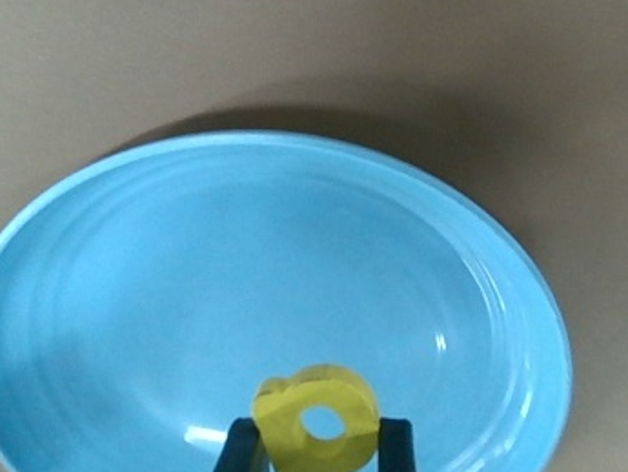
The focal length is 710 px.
**Work out how far pixel x=496, y=288 is from pixel x=435, y=460. In cm, please. Reply in plain English.**
Between pixel x=496, y=288 and pixel x=435, y=460, the distance is 8.2 centimetres.

**What's the distance from my viewpoint to the can @ x=393, y=321? In cm, please. Reply in plain English.**
I can't tell, because I don't see any can.

**How far is pixel x=248, y=294 from me, looking through this camera? In cm, please. Reply in plain English.**
The distance between the camera and pixel x=248, y=294 comes out to 23.8 centimetres.

